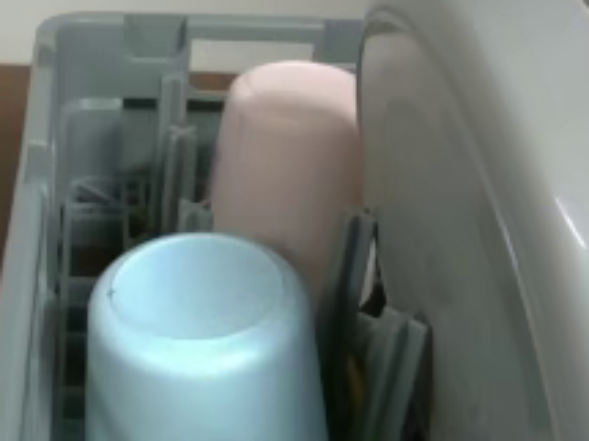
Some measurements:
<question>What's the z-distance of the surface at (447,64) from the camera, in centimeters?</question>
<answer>Estimated at 17.6 centimeters.</answer>
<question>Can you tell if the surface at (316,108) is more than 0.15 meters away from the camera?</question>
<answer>Yes.</answer>
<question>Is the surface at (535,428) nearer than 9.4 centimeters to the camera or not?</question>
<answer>No.</answer>
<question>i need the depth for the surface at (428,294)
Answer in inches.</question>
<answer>Roughly 9.3 inches from the viewpoint.</answer>
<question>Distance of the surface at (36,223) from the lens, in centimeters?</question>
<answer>Estimated at 25.4 centimeters.</answer>
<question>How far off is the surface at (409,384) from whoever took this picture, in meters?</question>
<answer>0.261 meters, roughly.</answer>
